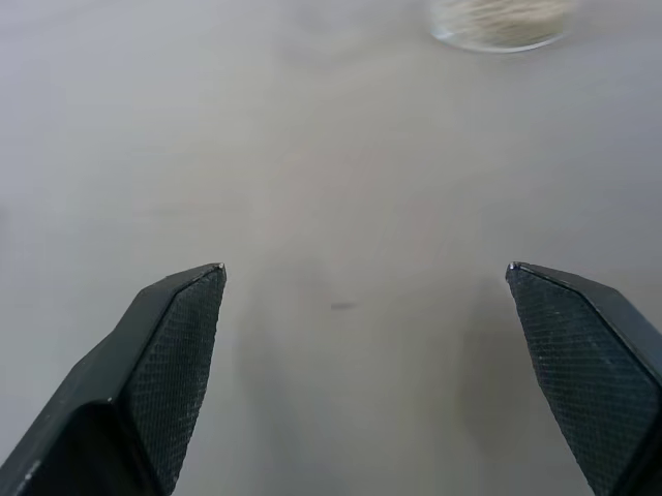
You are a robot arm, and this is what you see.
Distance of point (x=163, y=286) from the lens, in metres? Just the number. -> 0.078
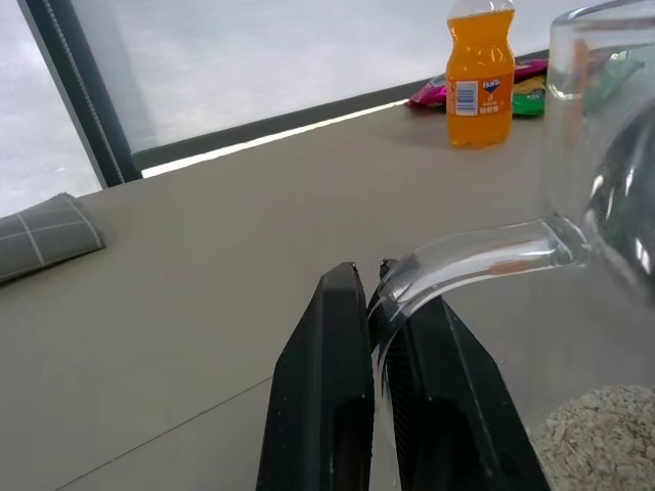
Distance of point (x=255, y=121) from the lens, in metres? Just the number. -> 0.736
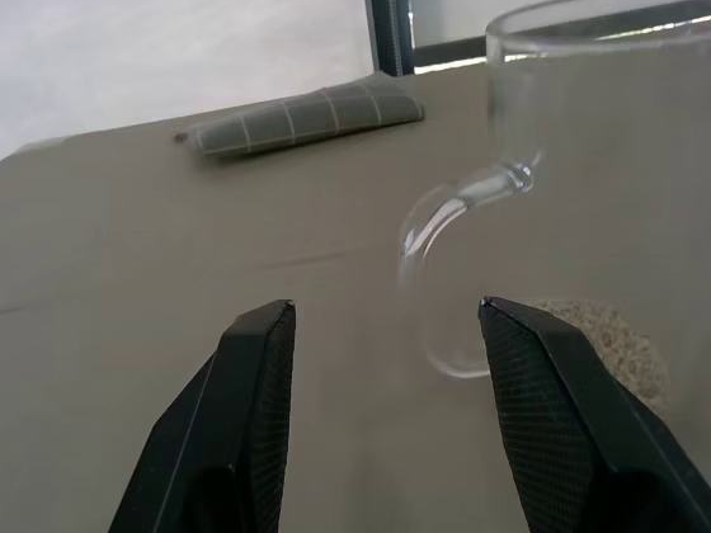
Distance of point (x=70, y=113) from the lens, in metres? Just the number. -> 0.769
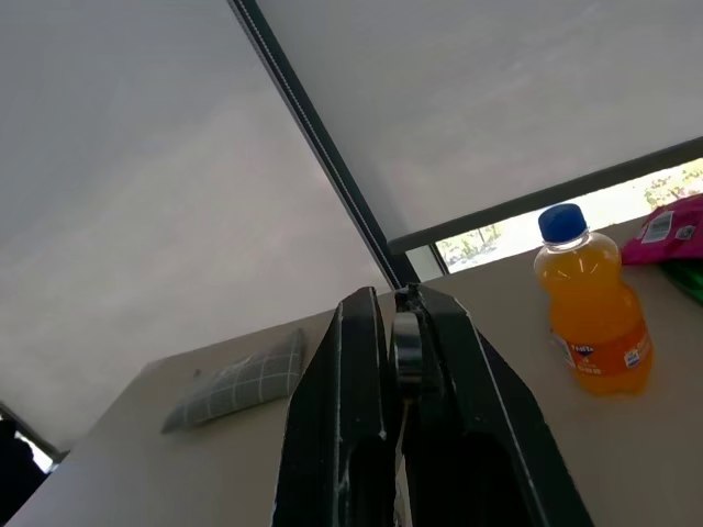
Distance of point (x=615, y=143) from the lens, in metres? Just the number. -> 0.638
